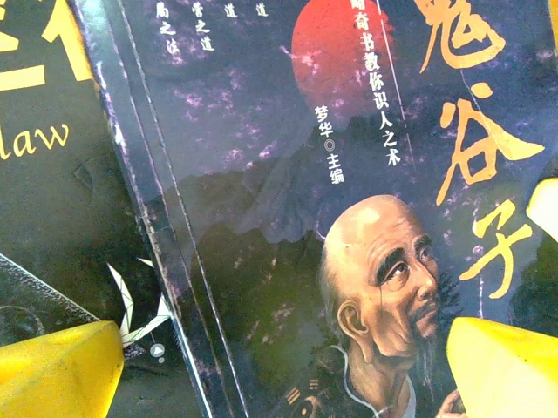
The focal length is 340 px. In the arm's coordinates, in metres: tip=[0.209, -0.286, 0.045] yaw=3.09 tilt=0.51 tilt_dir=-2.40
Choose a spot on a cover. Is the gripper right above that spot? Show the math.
Cover: at (336, 160)
Where the gripper would land: (284, 335)
Error right in the image ≈ 0.015 m
Error up in the image ≈ 0.048 m
Image right, in the arm's axes = (cos(yaw), sin(yaw)) = (cos(3.09), sin(3.09)) = (-0.999, 0.052)
Image up, in the arm's axes = (-sin(yaw), cos(yaw)) = (-0.052, -0.999)
Move = error right * image right + error up * image up = 0.015 * (-0.999, 0.052) + 0.048 * (-0.052, -0.999) = (-0.017, -0.047) m
Target = tip + move = (0.209, -0.286) + (-0.017, -0.047) = (0.192, -0.333) m
Distance to move = sqrt((-0.017)^2 + (-0.047)^2) = 0.050 m
Lined up (within 0.02 m)? 0.050 >= 0.02, so no
